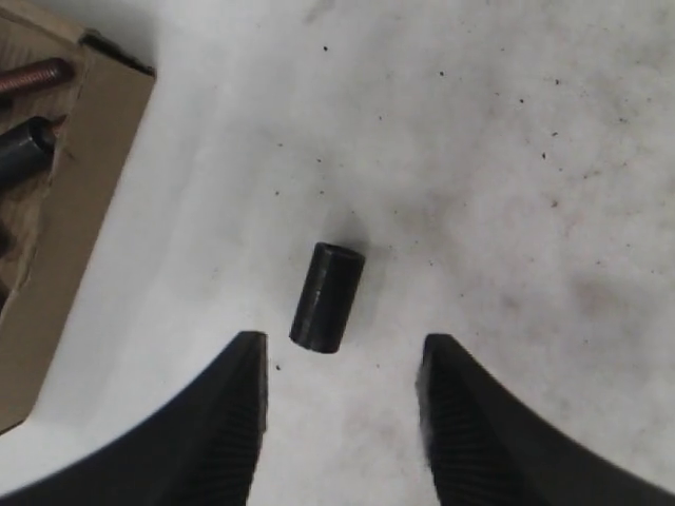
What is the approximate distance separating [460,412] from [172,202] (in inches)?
5.64

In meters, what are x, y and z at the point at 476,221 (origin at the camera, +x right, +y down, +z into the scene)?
(0.047, -0.003, 0.177)

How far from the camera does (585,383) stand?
0.173 meters

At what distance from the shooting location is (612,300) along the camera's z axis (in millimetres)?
170

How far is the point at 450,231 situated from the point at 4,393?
0.170 metres

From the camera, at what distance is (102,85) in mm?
168

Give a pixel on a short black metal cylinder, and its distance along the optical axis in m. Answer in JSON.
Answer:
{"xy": [328, 298], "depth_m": 0.173}

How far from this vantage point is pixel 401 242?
0.182m

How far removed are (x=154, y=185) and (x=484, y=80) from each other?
0.125 metres

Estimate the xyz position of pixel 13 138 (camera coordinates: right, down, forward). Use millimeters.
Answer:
(-116, -33, 187)

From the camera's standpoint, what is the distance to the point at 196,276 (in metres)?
0.197

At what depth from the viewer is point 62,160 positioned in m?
0.165

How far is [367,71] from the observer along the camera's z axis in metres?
0.181

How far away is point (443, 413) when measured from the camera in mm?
99

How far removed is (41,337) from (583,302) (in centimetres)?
19.6

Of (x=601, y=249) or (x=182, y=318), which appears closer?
(x=601, y=249)

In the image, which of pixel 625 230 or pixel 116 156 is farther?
pixel 116 156
